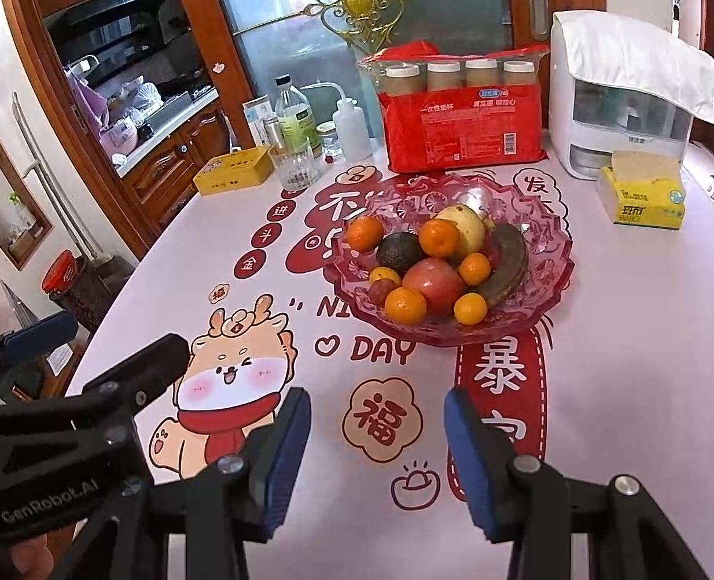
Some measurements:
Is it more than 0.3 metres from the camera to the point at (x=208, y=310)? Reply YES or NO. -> YES.
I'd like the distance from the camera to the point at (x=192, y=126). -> 1.583 metres.
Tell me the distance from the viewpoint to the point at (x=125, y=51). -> 1.499 metres.
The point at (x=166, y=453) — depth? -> 0.356 metres.
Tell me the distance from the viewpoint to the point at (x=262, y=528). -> 0.064 metres.
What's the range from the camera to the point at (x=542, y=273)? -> 0.353 metres.
